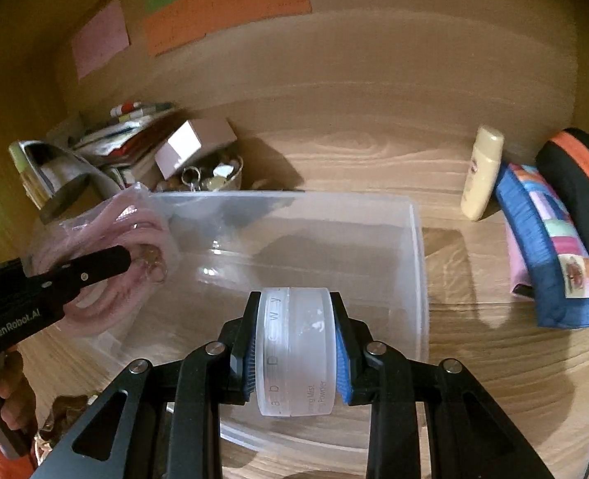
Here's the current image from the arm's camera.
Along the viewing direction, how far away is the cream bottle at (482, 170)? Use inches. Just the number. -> 7.5
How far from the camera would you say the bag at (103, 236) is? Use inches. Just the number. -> 5.3
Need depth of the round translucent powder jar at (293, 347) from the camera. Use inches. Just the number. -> 3.4
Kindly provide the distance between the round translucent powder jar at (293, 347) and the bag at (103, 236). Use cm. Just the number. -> 14.3
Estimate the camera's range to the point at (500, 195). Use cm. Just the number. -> 19.2
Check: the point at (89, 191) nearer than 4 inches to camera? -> No
